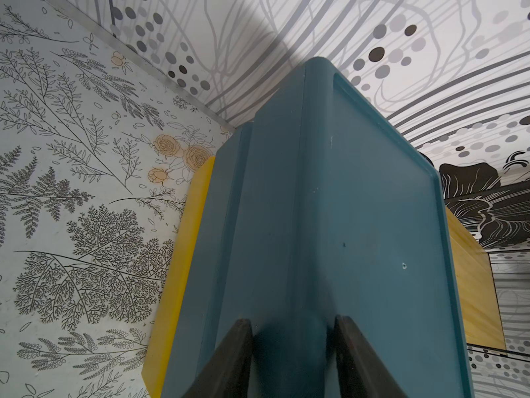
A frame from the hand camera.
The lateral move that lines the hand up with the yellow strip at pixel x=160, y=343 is 0.110m left.
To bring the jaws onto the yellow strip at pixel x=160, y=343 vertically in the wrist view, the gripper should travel 0.100m down.
